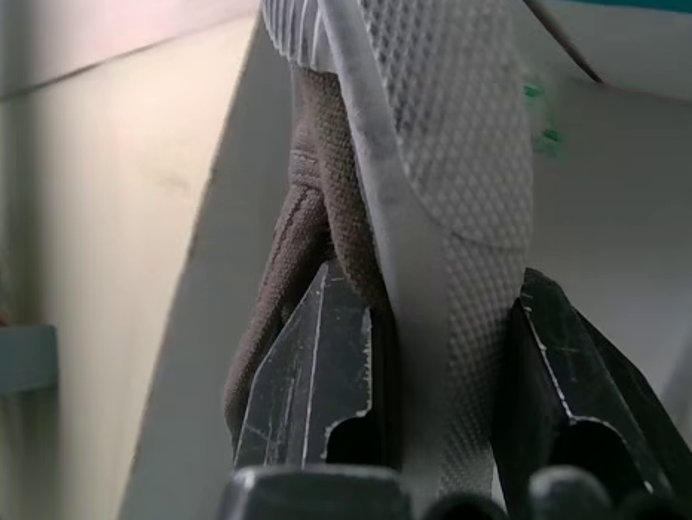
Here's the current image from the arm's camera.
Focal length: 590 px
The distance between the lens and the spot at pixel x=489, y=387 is 3.0 inches.
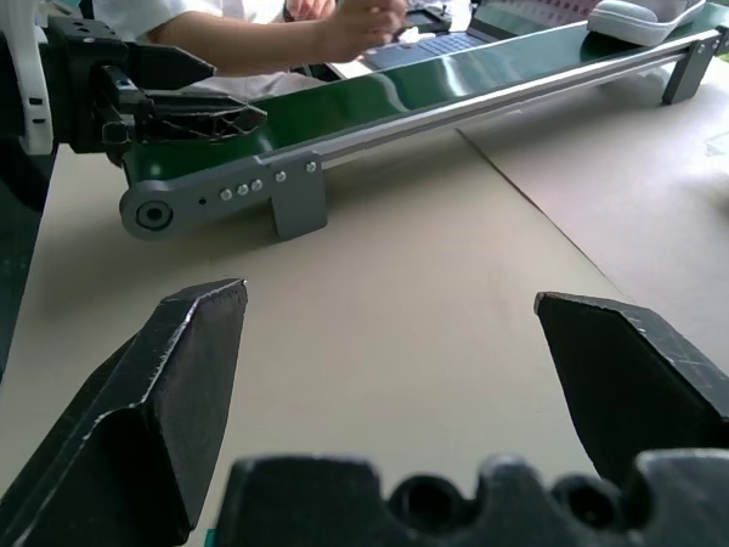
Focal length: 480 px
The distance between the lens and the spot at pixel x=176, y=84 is 11.9 inches.
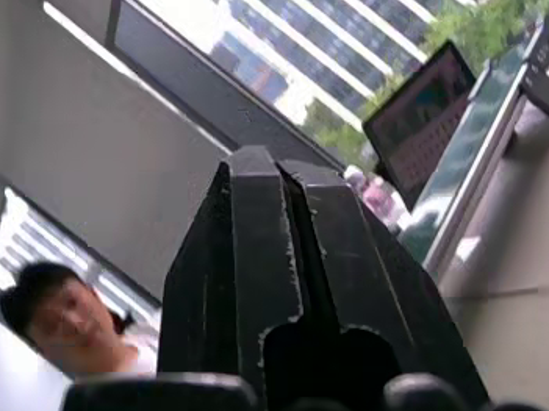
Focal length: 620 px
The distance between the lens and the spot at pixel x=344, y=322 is 2.5 inches.
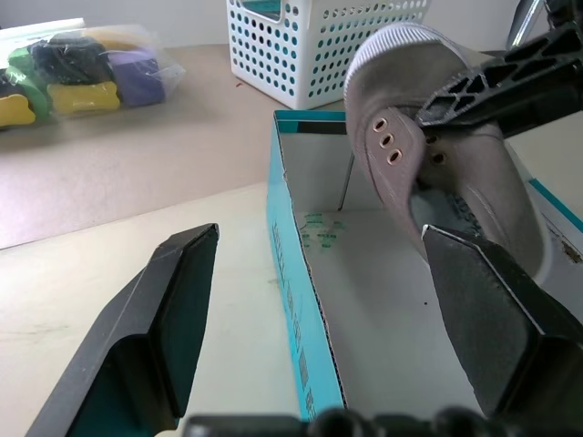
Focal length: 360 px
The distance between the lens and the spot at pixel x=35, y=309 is 8.6 inches.
